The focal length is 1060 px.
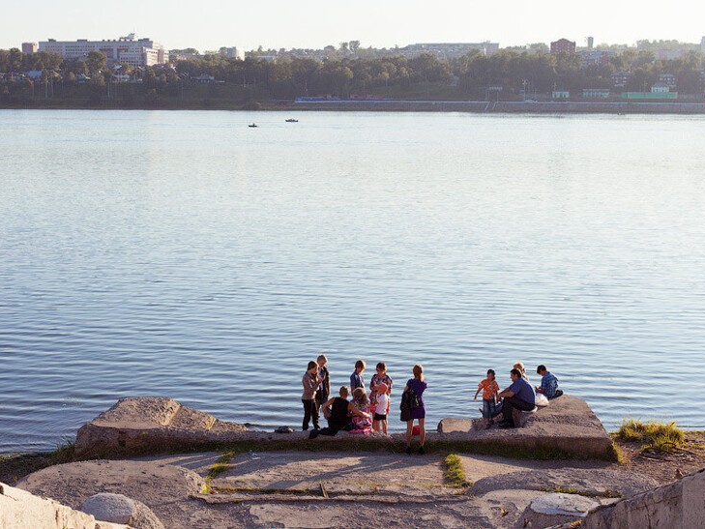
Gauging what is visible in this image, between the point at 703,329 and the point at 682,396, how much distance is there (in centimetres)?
642

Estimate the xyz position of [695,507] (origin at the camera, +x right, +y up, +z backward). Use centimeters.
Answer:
(236, -167, -730)

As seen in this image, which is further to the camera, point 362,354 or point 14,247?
point 14,247

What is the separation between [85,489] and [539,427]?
677cm

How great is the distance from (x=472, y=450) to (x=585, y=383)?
8.08m

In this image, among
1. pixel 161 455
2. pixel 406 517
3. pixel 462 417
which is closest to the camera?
pixel 406 517

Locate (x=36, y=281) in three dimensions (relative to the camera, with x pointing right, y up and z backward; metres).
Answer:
(-9.77, -0.54, -32.70)

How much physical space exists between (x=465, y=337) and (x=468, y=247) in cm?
1487

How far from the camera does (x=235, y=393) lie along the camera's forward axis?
21.6 meters

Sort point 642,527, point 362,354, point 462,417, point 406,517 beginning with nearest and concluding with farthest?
point 642,527, point 406,517, point 462,417, point 362,354

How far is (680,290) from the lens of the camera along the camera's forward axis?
3365 cm

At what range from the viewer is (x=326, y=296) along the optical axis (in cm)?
3132

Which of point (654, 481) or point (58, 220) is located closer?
point (654, 481)

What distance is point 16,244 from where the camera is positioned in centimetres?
4028

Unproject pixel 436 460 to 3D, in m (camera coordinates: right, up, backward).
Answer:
(1.20, -2.81, -15.16)

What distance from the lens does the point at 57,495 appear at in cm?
1259

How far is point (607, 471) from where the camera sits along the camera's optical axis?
14.0 meters

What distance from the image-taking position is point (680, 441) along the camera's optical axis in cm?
1657

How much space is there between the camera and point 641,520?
313 inches

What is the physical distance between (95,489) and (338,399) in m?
4.34

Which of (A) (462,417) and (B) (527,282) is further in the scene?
(B) (527,282)

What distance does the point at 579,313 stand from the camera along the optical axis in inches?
1156

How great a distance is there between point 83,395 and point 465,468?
9.75 meters
